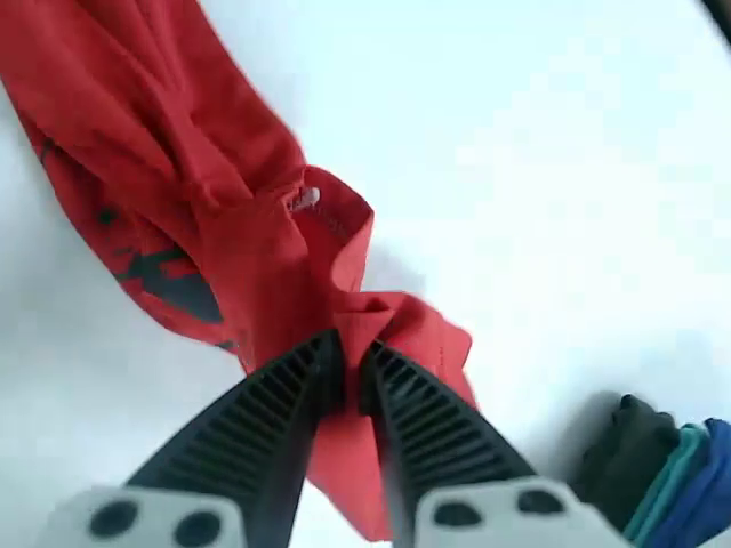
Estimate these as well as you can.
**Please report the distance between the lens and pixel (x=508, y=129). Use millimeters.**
289 millimetres or so.

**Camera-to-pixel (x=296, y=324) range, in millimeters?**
I'd say 156 millimetres.

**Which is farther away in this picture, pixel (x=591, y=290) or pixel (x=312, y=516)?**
Pixel (x=591, y=290) is more distant.

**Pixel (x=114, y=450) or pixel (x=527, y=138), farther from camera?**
That would be pixel (x=527, y=138).

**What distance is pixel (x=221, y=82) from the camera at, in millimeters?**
Roughly 214 millimetres.

